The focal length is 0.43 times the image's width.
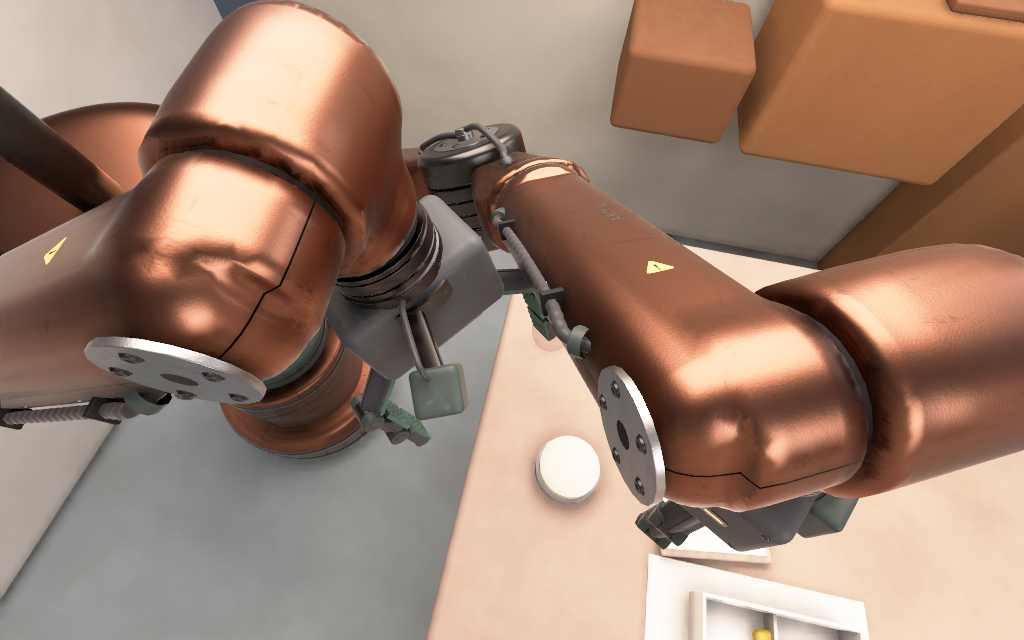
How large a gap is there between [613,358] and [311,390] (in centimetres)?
115.1

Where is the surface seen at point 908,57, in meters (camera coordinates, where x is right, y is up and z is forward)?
(0.818, 0.541, 0.942)

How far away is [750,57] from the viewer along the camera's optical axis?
1.060 metres

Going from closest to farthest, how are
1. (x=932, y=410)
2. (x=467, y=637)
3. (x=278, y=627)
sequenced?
(x=932, y=410) → (x=467, y=637) → (x=278, y=627)

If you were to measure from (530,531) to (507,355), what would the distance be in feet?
1.048

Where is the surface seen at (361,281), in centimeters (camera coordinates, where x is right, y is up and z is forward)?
(-7.2, 1.9, 22.0)

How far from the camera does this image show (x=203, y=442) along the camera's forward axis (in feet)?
4.975

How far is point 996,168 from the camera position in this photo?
126.6 centimetres

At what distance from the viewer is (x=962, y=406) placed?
0.125m

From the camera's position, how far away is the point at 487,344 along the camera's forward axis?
1737 millimetres

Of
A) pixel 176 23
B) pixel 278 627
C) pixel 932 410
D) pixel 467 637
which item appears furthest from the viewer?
pixel 176 23

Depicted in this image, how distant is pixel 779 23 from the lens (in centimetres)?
111.1

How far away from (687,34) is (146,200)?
1.277m

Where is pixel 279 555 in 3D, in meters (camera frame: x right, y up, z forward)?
(-0.695, -0.704, 1.366)

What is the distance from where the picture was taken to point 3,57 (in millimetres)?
1048

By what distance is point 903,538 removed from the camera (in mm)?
771

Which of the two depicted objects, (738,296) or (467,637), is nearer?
(738,296)

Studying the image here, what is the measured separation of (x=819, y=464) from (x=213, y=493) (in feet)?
5.716

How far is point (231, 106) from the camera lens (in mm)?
139

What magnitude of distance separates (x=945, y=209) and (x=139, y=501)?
265.3 cm

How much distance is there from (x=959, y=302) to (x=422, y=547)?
1495mm

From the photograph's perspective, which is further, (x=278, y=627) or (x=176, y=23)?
(x=176, y=23)

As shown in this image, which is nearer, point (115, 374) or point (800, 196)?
point (115, 374)
